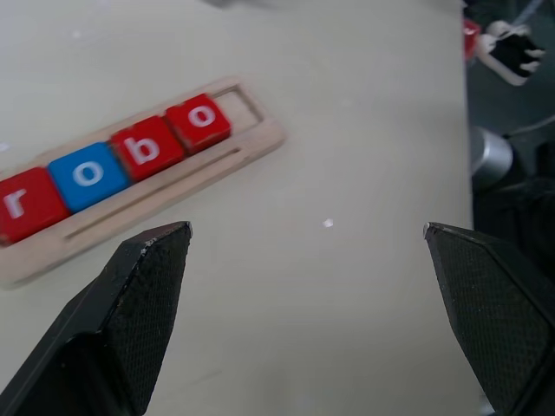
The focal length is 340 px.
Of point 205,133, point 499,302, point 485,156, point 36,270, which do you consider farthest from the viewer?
point 485,156

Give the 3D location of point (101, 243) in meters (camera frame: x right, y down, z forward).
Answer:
(-0.088, 0.017, 0.170)

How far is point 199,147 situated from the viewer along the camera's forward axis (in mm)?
194

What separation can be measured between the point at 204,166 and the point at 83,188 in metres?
0.06

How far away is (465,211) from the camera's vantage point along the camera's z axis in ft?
0.70

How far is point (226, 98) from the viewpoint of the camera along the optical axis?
0.21 metres

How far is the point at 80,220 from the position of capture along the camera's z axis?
0.17m

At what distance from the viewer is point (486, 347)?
72 mm

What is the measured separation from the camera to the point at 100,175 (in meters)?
0.18

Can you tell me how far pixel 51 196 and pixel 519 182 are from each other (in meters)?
0.40

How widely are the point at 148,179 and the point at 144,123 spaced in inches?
1.32

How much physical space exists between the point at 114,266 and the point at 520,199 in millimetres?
377

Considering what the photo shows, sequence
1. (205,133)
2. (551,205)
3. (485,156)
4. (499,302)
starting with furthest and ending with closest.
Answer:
(485,156) → (551,205) → (205,133) → (499,302)

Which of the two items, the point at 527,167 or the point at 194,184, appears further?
the point at 527,167

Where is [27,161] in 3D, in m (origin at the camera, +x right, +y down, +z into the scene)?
(-0.131, -0.025, 0.177)

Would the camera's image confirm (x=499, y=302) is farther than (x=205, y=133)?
No

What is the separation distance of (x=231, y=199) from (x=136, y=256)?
0.387 ft

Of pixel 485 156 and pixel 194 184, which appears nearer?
pixel 194 184

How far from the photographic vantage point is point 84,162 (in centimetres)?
17.7

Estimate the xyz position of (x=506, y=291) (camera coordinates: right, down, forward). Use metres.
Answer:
(0.045, 0.016, 0.066)

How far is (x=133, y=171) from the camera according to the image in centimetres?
18.0

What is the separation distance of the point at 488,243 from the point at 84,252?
169 mm

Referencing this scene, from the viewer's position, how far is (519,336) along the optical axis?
0.206 feet
